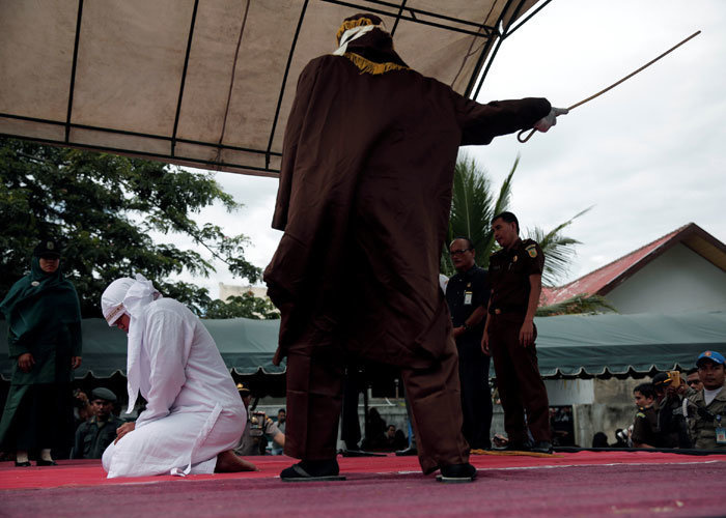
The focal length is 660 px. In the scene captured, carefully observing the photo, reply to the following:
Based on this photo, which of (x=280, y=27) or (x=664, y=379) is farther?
(x=664, y=379)

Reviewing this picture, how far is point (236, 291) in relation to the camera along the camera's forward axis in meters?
38.7

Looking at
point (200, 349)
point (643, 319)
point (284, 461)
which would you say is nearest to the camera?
point (200, 349)

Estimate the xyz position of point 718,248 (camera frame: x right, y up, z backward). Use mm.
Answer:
(11236, 344, -20922)

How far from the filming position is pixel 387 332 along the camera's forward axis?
239cm

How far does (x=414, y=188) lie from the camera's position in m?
2.50

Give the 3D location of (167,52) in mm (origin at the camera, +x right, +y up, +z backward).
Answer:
(-1717, 1817, -5809)

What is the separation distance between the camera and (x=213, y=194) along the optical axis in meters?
15.9

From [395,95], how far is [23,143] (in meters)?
14.3

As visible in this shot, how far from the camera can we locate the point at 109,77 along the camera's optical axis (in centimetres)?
575

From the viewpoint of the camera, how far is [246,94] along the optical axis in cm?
621

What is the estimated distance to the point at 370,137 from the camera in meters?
2.49

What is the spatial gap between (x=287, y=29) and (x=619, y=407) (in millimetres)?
15204

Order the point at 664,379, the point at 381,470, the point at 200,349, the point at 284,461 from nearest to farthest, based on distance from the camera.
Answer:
the point at 381,470
the point at 200,349
the point at 284,461
the point at 664,379

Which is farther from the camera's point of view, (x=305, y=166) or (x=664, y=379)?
(x=664, y=379)

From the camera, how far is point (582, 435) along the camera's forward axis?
16.9m

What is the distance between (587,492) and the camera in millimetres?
1595

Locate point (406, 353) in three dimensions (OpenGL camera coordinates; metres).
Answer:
(0.15, -0.34, -2.34)

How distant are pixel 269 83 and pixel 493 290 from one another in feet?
9.38

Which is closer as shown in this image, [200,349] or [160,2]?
[200,349]

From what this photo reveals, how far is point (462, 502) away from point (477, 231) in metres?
14.9

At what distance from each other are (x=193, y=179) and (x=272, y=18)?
10.6m

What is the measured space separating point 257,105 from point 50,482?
413cm
